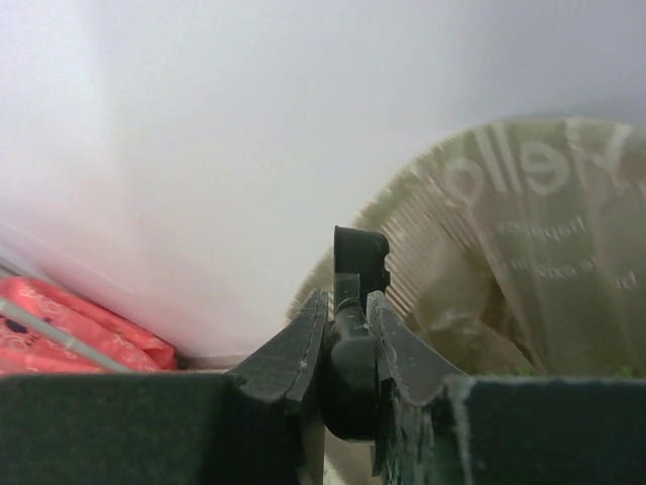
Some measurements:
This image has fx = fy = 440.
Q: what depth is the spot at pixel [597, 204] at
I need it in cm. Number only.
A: 27.6
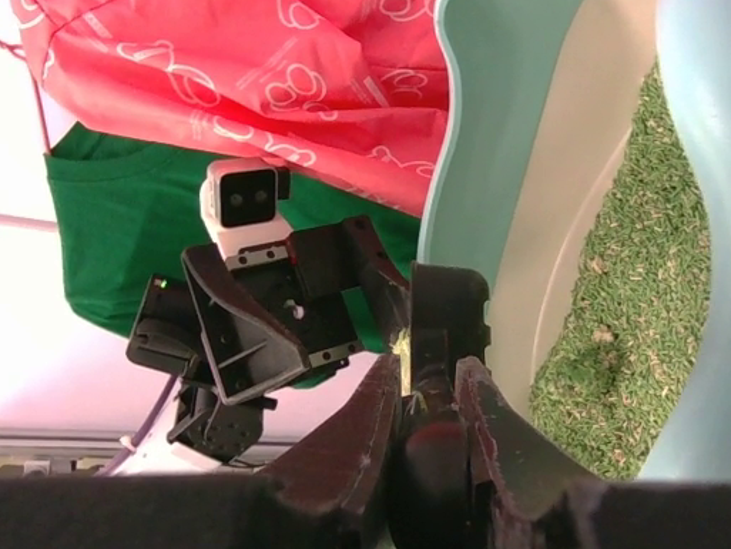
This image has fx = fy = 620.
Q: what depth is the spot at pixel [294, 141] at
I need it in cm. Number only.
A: 42.1
